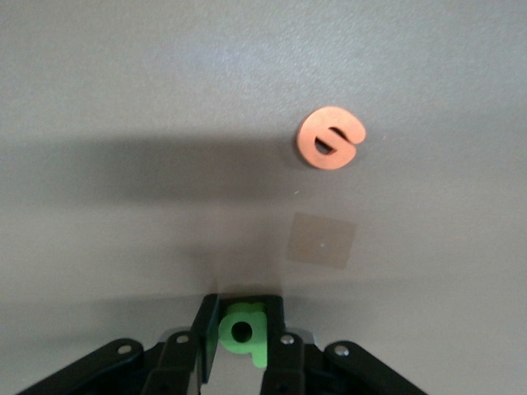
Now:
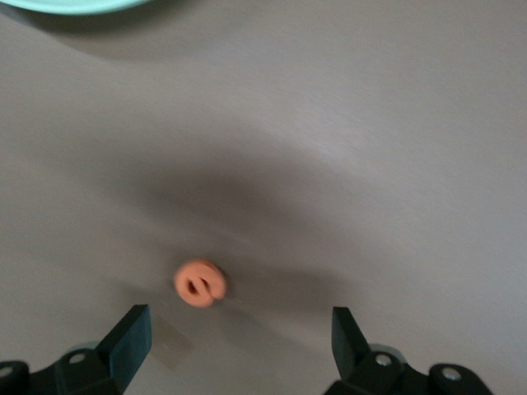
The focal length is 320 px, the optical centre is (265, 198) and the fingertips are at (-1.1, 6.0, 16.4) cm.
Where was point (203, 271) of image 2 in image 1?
[329, 116]
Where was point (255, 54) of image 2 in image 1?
out of view
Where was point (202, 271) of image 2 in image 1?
[328, 116]
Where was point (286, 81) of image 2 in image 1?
out of view
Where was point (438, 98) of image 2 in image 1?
out of view
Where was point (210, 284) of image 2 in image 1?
[343, 129]
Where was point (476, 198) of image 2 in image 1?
out of view
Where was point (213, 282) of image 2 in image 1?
[347, 124]
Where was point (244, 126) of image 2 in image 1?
out of view
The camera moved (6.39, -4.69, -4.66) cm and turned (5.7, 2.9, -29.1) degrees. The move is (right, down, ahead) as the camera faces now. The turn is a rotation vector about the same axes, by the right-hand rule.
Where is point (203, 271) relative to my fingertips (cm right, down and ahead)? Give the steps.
Same point in image 1: (329, 116)
Lens distortion: small
With the camera's turn undone = (329, 116) rotated by (-5.7, -2.9, 29.1) degrees = (335, 185)
Parallax in x = 335 − 203 = 132 px
Pixels from centre = 335 − 265 = 70 px
Depth = (focal length × move right − pixels from centre × move ahead) ÷ parallax = (320 × 6.39 − 70 × (-4.66)) ÷ 132 = (2044.8 − (-326.2)) ÷ 132 = 2371 ÷ 132 = 18.0 cm
Right of the camera = (x − centre x) × depth ÷ focal length = (203 − 265) × 18.0 ÷ 320 = -3.5 cm
Down from the camera = (y − centre y) × depth ÷ focal length = (271 − 198) × 18.0 ÷ 320 = 4.1 cm
Offset = (right, down, depth) − fingertips = (-3.5, 4.1, 18.0) − (-1.1, 6.0, 16.4) = (-2.4, -1.9, 1.6) cm
Between the fingers? no
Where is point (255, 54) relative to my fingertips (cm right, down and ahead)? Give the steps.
Same point in image 1: out of view, so can't triangulate
Estimated depth ≈ 17.1 cm
Right of the camera = (x − centre x) × depth ÷ focal length = (255 − 265) × 17.1 ÷ 320 = -0.5 cm
Down from the camera = (y − centre y) × depth ÷ focal length = (54 − 198) × 17.1 ÷ 320 = -7.7 cm
Offset = (right, down, depth) − fingertips = (-0.5, -7.7, 17.1) − (-1.1, 6.0, 16.4) = (0.6, -13.7, 0.7) cm
Between the fingers? no
